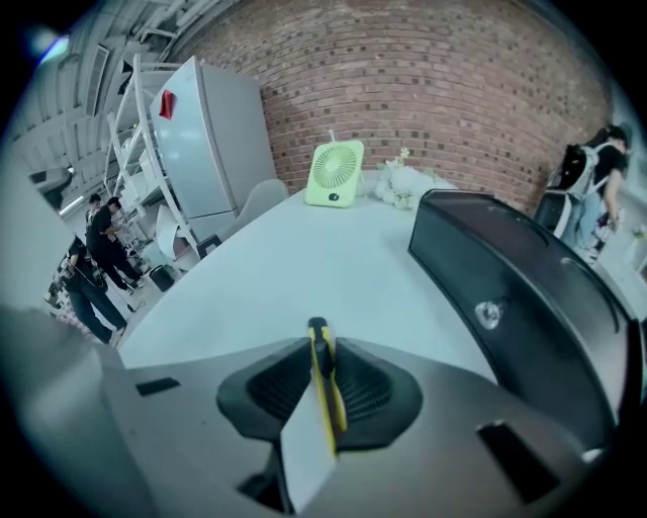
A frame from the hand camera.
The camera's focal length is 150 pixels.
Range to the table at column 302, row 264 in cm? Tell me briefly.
Estimated at 19.6 cm.
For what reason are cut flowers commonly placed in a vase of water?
To keep them fresh longer
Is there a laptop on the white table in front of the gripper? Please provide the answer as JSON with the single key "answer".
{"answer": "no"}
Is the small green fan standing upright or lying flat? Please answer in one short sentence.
The green fan is standing upright.
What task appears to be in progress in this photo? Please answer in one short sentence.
A gripper is being operated at a white table, although the exact task is not clear.
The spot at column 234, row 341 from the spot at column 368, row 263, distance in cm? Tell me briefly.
Somewhere around 16.7 cm.
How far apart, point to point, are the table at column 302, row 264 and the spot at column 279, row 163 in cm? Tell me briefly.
Approximately 122.5 cm.
